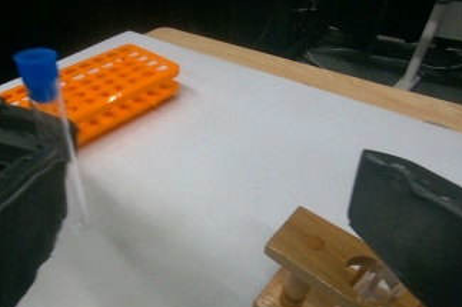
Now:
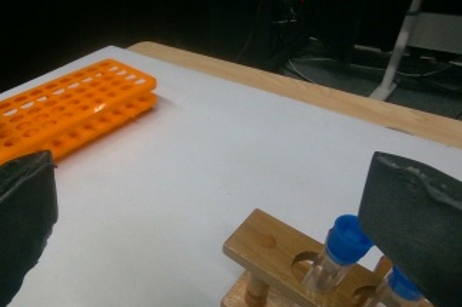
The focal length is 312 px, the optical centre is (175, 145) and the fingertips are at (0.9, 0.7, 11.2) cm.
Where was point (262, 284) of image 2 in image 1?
[303, 288]
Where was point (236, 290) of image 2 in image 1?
[270, 291]
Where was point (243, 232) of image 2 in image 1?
[287, 231]
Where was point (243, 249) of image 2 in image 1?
[289, 250]
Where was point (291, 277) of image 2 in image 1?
[342, 283]
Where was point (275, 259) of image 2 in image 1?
[324, 263]
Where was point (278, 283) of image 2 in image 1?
[328, 289]
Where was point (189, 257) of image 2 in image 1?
[217, 254]
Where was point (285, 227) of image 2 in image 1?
[333, 228]
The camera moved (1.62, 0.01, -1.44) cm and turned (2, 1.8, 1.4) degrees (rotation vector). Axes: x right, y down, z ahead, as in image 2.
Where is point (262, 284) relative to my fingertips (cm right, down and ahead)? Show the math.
Same point in image 1: (303, 288)
Lens distortion: small
Corrected for the turn = (303, 288) rotated by (-2, -1.8, -1.4) degrees = (297, 296)
Disparity in x = 297 - 262 = 35 px
Pixels from centre = 297 - 175 = 122 px
Depth = (focal length * move right - pixels from centre * move ahead) / disparity = (312 * 1.62 - 122 * (-1.44)) / 35 = (505.44 - (-175.68)) / 35 = 681.12 / 35 = 19.5 cm
Right of the camera = (x - centre x) * depth / focal length = (262 - 175) * 19.5 / 312 = 5.4 cm
Down from the camera = (y - centre y) * depth / focal length = (284 - 145) * 19.5 / 312 = 8.7 cm
From the fingertips = (right, down, depth) - fingertips = (5.4, 8.7, 19.5) - (0.9, 0.7, 11.2) = (4.5, 8.0, 8.3) cm
Between the fingers? no
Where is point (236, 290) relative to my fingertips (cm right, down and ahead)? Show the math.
Same point in image 1: (270, 291)
Lens distortion: small
Corrected for the turn = (270, 291) rotated by (-2, -1.8, -1.4) degrees = (265, 301)
Disparity in x = 265 - 236 = 29 px
Pixels from centre = 265 - 175 = 90 px
Depth = (focal length * move right - pixels from centre * move ahead) / disparity = (312 * 1.62 - 90 * (-1.44)) / 29 = (505.44 - (-129.6)) / 29 = 635.04 / 29 = 21.9 cm
Right of the camera = (x - centre x) * depth / focal length = (236 - 175) * 21.9 / 312 = 4.3 cm
Down from the camera = (y - centre y) * depth / focal length = (290 - 145) * 21.9 / 312 = 10.2 cm
From the fingertips = (right, down, depth) - fingertips = (4.3, 10.2, 21.9) - (0.9, 0.7, 11.2) = (3.4, 9.5, 10.7) cm
Between the fingers? no
